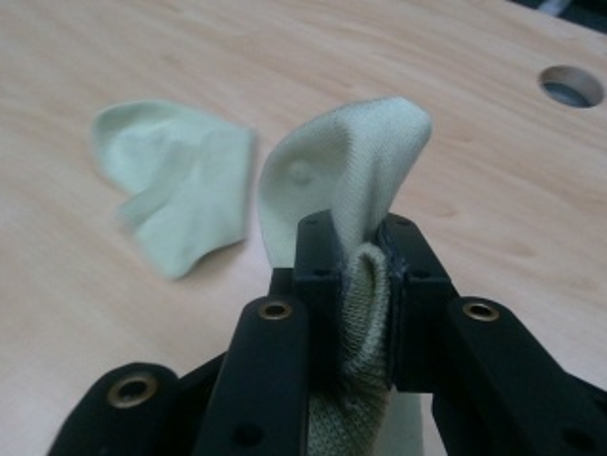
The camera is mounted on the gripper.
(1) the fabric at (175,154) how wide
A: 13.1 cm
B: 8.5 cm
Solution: B
